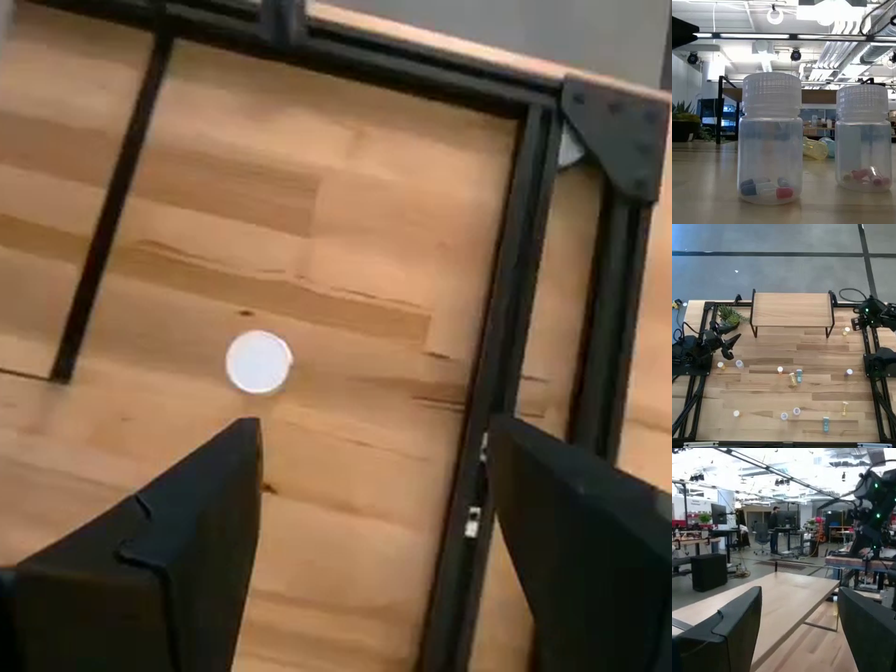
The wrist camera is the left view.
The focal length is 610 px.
Query: left shift needed to align gripper with the white-capped bottle at x=260, y=364?
Result: yes
Query: Determine the axial distance between the fingertips and the white-capped bottle at x=260, y=364. Answer in a sentence.
Result: I'd say 7.7 inches.
